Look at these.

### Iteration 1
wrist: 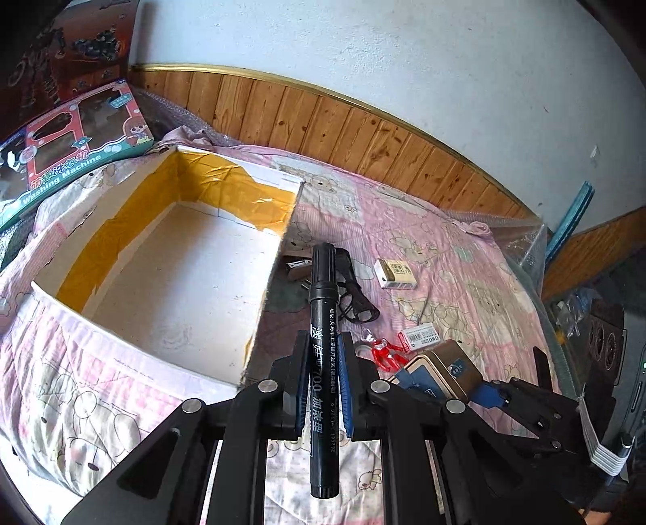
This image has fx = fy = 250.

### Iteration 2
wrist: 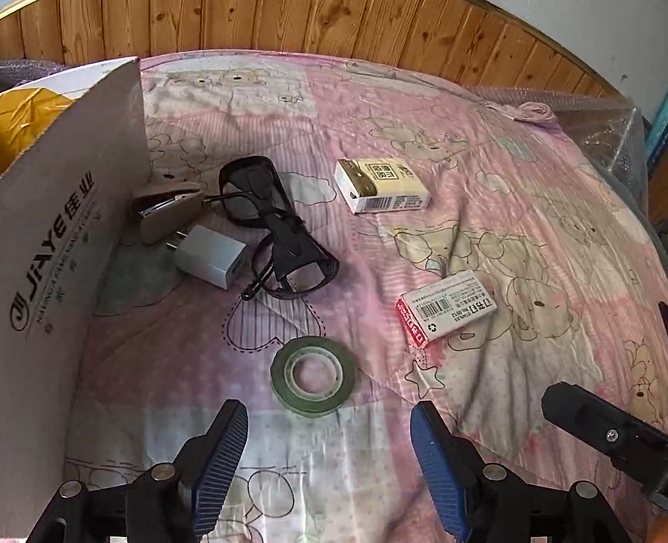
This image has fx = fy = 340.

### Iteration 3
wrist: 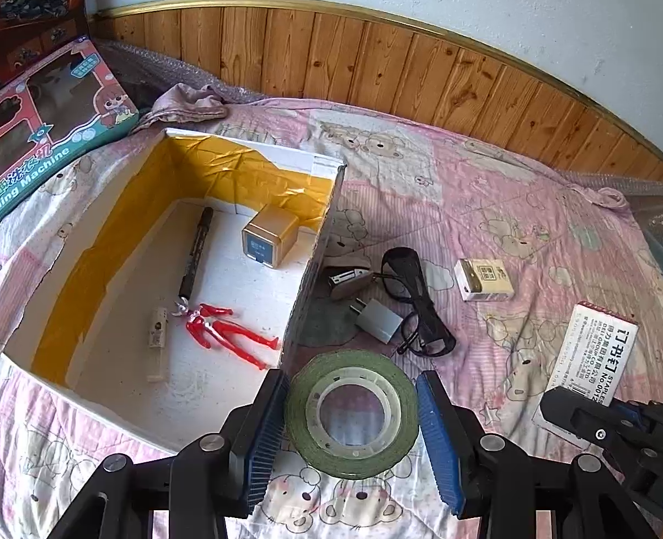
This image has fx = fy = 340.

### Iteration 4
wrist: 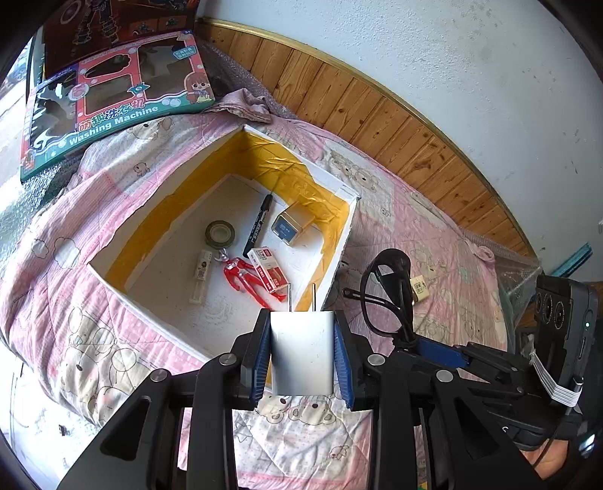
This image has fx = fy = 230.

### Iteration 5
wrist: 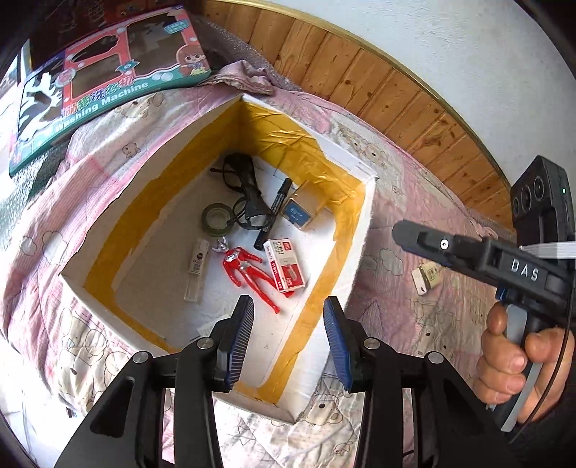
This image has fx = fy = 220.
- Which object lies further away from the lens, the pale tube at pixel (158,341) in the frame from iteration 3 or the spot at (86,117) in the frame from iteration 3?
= spot at (86,117) in the frame from iteration 3
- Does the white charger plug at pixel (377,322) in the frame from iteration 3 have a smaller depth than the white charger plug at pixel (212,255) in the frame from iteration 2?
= No
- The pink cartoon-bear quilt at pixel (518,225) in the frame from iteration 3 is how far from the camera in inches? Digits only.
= 20.9
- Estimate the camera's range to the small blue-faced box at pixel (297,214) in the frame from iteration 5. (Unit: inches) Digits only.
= 12.4
